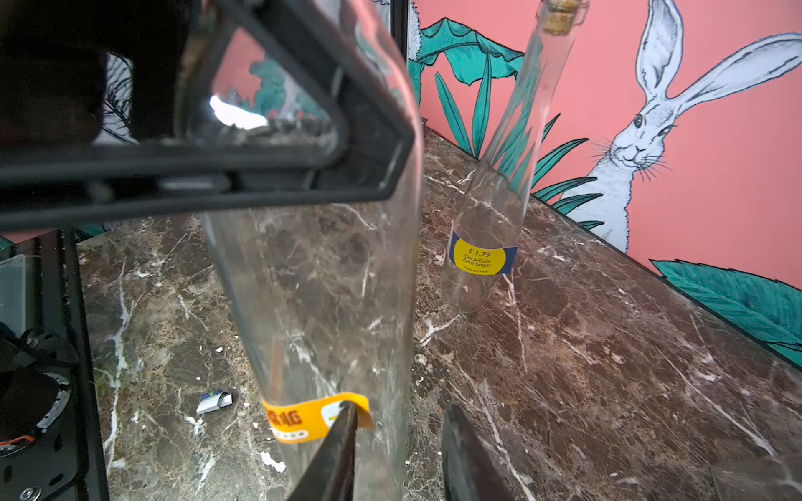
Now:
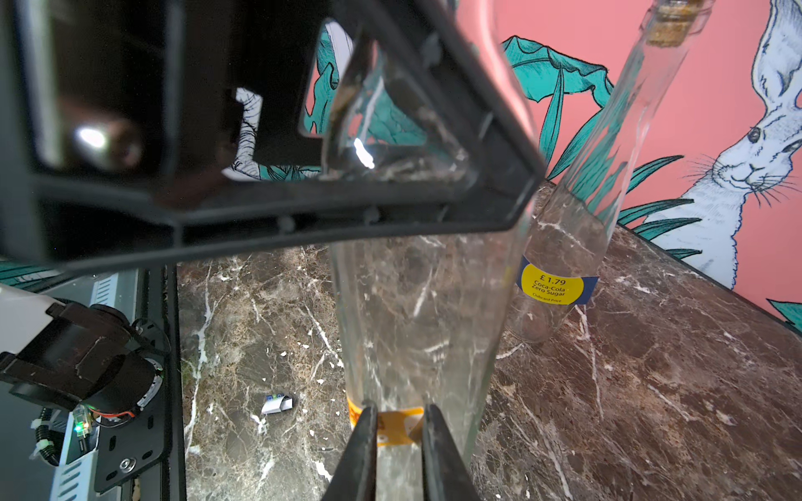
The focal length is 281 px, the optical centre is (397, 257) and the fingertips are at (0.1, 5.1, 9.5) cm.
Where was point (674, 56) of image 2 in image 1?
[564, 45]
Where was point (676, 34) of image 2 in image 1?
[563, 23]
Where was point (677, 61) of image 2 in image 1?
[566, 49]
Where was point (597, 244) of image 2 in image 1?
[518, 217]
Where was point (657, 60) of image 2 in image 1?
[551, 47]
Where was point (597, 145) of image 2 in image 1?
[513, 126]
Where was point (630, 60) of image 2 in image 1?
[531, 46]
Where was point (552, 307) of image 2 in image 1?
[483, 278]
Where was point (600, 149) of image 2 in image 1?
[518, 130]
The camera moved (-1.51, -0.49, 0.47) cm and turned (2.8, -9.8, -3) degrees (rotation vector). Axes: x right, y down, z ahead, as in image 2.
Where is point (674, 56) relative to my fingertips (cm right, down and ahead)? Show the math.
Match in image 1: (564, 45)
Lens distortion: small
Corrected for the turn = (564, 45) rotated by (-2.8, 9.8, 3) degrees = (641, 51)
Shift in x = 641 - 674 = -33 px
Pixels from centre = 641 - 397 = 244 px
Depth = (focal length × move right - pixels from centre × move ahead) / shift = (281 × (-1.51) - 244 × 0.47) / (-33) = (-424.31 - 114.68) / (-33) = -538.99 / (-33) = 16.3 cm
Right of the camera ≈ 16.1 cm
Down from the camera ≈ -10.9 cm
Offset = (right, down, depth) - fingertips = (16.1, -10.9, 16.3) - (0.1, 5.1, 9.5) = (16.0, -16.0, 6.8) cm
Between the fingers? no
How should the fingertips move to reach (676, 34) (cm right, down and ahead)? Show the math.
Match in image 1: (563, 23)
Lens distortion: small
Corrected for the turn = (563, 23) rotated by (-2.8, 9.8, 3) degrees = (640, 28)
Shift in x = 640 - 676 = -36 px
Pixels from centre = 640 - 397 = 243 px
Depth = (focal length × move right - pixels from centre × move ahead) / shift = (281 × (-1.51) - 243 × 0.47) / (-36) = (-424.31 - 114.21) / (-36) = -538.52 / (-36) = 15.0 cm
Right of the camera ≈ 15.0 cm
Down from the camera ≈ -11.2 cm
Offset = (right, down, depth) - fingertips = (15.0, -11.2, 15.0) - (0.1, 5.1, 9.5) = (14.9, -16.3, 5.5) cm
Between the fingers? no
